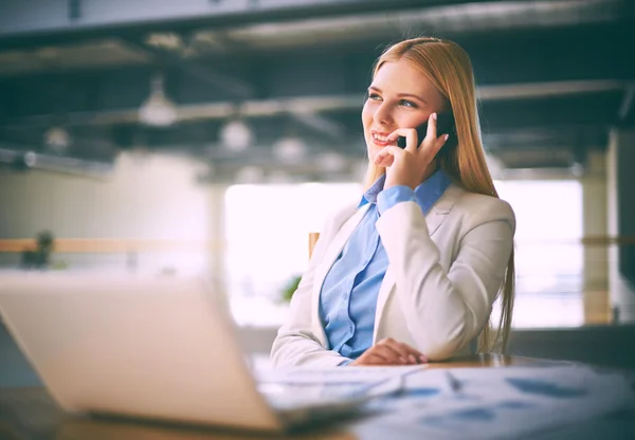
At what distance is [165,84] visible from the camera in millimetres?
8961

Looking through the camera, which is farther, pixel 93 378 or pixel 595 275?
pixel 595 275

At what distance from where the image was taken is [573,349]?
18.9 ft

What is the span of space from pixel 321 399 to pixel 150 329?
0.22 metres

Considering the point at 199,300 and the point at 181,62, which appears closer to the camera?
the point at 199,300

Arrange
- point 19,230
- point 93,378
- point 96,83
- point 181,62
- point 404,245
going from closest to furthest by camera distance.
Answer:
point 93,378
point 404,245
point 181,62
point 96,83
point 19,230

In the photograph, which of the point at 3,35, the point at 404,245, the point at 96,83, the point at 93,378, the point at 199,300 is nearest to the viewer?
the point at 199,300

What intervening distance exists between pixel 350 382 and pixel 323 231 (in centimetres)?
87

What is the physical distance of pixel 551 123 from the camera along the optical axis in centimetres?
1077

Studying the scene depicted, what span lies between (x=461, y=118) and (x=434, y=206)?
0.64 feet

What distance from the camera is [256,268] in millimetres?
12727

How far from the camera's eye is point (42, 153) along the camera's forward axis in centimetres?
1457

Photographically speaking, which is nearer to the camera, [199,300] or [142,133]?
[199,300]

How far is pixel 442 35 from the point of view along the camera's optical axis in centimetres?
716

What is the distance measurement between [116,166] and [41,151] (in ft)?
10.1

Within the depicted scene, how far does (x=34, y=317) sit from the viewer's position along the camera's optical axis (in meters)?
0.73

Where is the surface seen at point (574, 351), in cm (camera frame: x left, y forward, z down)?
(-211, 575, 108)

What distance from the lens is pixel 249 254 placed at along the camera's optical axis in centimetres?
1088

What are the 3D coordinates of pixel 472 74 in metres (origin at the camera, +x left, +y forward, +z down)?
(-0.34, 1.53, -0.32)

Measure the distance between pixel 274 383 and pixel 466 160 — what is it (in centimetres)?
78

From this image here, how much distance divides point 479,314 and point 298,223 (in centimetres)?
1822

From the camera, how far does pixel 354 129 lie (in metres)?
12.0

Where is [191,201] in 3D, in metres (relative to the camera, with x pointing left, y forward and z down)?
(3.48, 19.27, -0.51)
